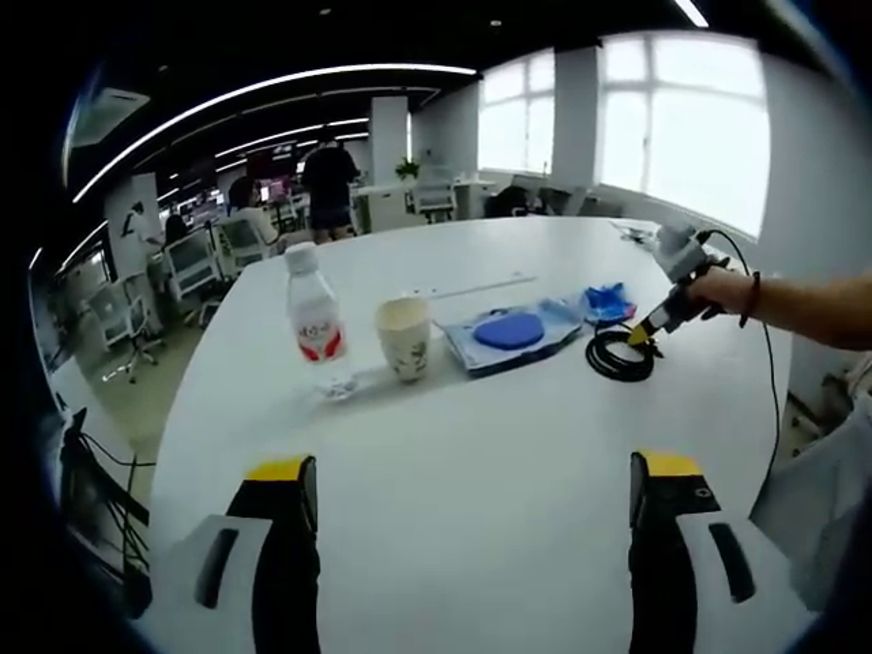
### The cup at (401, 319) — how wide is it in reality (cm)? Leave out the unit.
5.4

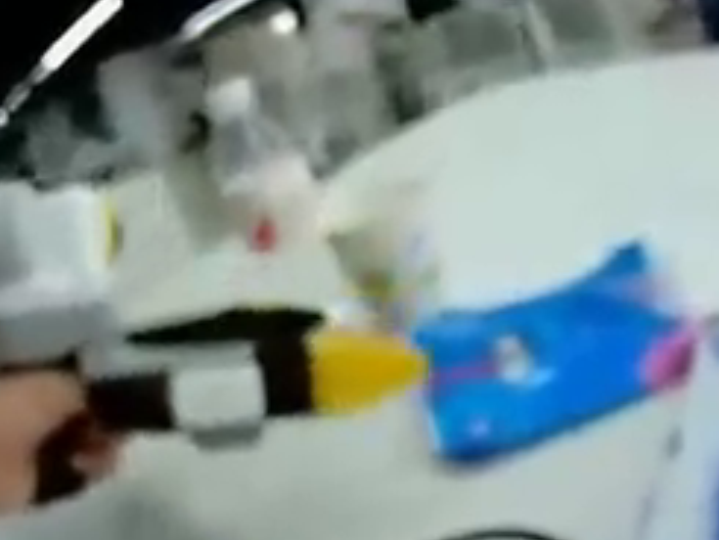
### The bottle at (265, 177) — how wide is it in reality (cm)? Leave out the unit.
6.1

